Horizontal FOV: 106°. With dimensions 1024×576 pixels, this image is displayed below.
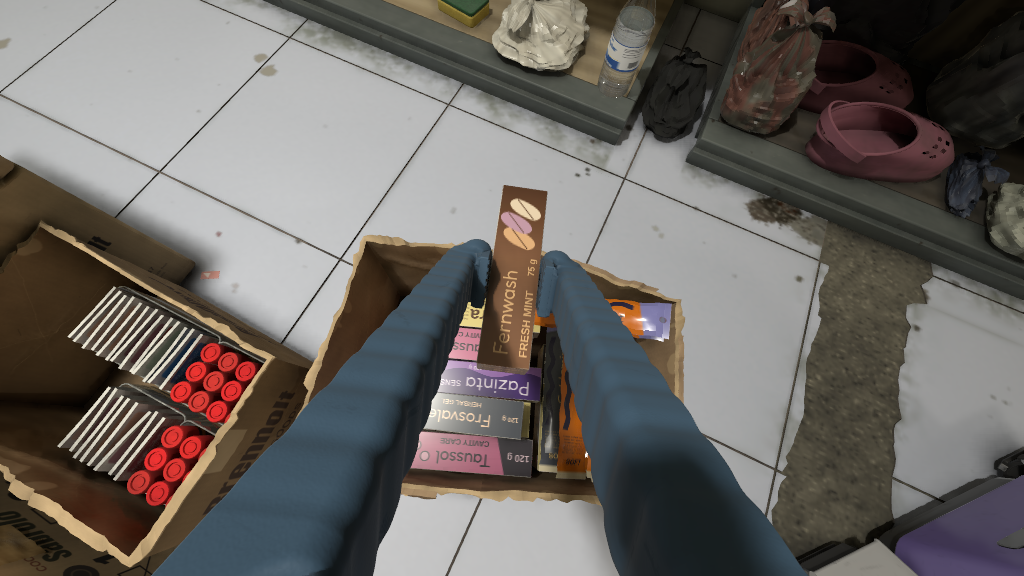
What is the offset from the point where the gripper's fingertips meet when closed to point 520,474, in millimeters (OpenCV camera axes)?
(9, 243, 182)

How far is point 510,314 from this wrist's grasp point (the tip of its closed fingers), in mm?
34

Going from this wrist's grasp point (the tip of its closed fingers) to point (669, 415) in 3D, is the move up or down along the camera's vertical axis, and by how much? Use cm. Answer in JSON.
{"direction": "down", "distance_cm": 4.3}

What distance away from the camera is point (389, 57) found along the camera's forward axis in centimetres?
85.5

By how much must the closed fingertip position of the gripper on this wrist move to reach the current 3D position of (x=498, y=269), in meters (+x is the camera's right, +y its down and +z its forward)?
(-0.012, -0.005, -0.009)

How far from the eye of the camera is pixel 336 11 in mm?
837

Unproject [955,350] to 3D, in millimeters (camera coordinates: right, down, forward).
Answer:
(791, 111, 689)

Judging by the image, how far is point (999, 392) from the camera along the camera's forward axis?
0.667 metres

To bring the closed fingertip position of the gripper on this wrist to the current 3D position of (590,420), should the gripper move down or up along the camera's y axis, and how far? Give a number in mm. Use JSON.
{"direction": "down", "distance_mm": 53}

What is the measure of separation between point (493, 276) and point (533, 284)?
1.21 inches

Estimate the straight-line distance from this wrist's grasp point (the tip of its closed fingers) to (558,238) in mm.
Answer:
439

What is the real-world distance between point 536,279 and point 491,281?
0.112 feet

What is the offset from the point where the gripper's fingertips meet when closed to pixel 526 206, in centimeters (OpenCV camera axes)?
(1.0, -5.8, 1.1)

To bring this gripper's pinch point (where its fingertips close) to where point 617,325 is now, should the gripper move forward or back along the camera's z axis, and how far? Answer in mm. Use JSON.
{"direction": "back", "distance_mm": 132}

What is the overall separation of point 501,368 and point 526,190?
0.146 metres

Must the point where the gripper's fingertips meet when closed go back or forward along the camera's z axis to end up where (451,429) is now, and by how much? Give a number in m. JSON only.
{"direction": "forward", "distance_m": 0.162}

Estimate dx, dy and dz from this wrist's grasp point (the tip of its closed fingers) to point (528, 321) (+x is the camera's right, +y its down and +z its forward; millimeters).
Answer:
(11, 33, -20)

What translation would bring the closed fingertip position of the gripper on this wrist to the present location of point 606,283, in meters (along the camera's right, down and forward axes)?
(0.117, 0.003, 0.183)

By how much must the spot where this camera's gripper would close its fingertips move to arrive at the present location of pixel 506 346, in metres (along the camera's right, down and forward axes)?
(-0.005, 0.050, -0.028)

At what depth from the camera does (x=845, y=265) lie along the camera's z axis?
739 mm
